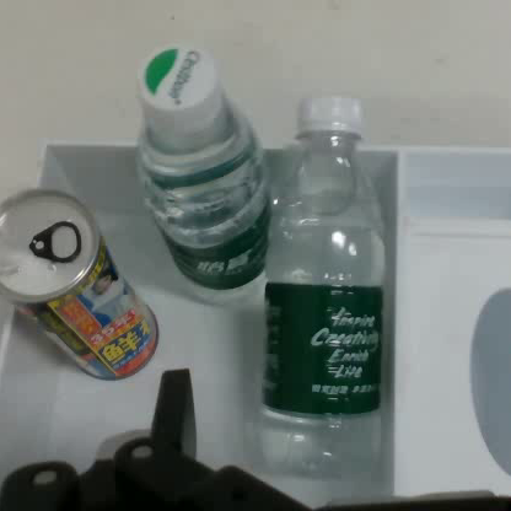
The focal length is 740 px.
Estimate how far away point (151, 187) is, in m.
0.319
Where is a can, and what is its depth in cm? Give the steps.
Location: (70, 301)
Edge pixels: (38, 323), (106, 247)
Size in pixels = sqrt((106 - 38)^2 + (323 - 247)^2) = 102 px
Real size ≈ 4.8 cm
Distance from the camera = focal length * real size / size in pixels = 740 * 4.8 / 102 = 34.8 cm
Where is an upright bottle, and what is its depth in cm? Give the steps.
Location: (206, 184)
Edge pixels: (143, 183), (263, 153)
Size in pixels = sqrt((263 - 143)^2 + (183 - 153)^2) = 124 px
Real size ≈ 5.4 cm
Distance from the camera = focal length * real size / size in pixels = 740 * 5.4 / 124 = 32.2 cm
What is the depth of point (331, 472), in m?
0.372
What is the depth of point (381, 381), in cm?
37.0
